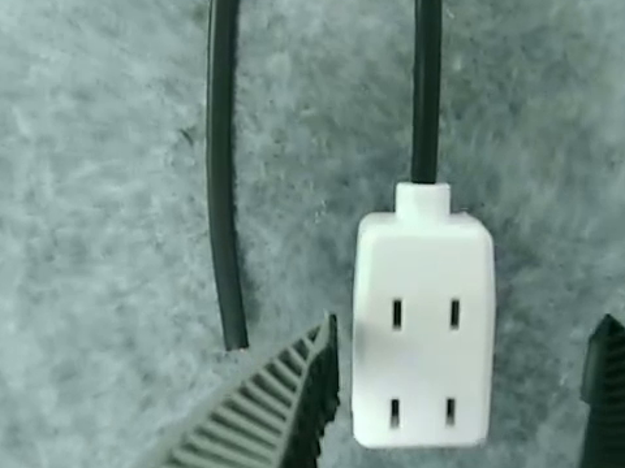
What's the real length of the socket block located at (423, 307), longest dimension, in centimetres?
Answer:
It comes to about 5.6 centimetres.
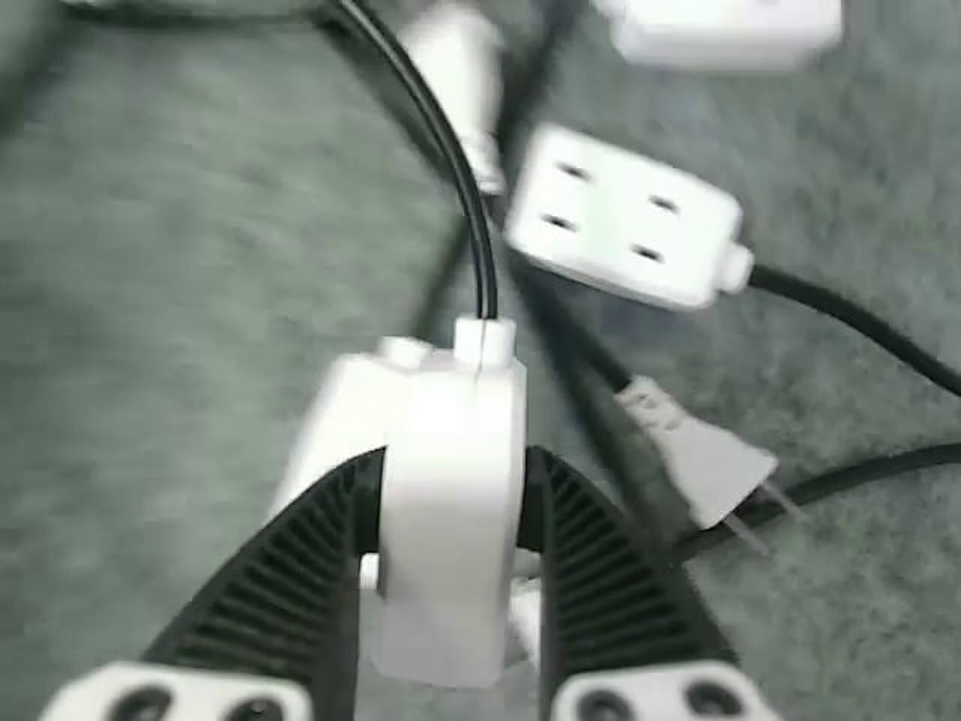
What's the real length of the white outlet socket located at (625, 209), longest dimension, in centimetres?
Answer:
It comes to about 6.1 centimetres.
